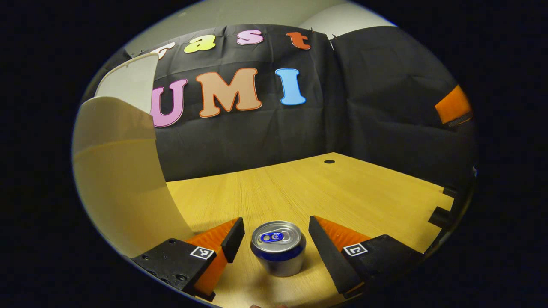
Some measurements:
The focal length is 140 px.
Could you estimate how far the point at (355, 137) is from the camera? Reply in plain English.
Roughly 0.73 metres from the viewpoint.

Of the two, the point at (301, 152) and the table at (342, 192), which one is farther back? Reply in plain English.
The point at (301, 152), by depth.

From this vantage point, how far off is the point at (245, 213)? Reply in plain English.
I'd say 0.32 metres.

What's the depth to the point at (335, 199)? Reply in plain English.
0.32 metres from the camera.

Roughly how much farther back than the point at (349, 168) is the point at (296, 166)? Reply in plain English.
I'd say 0.13 metres.

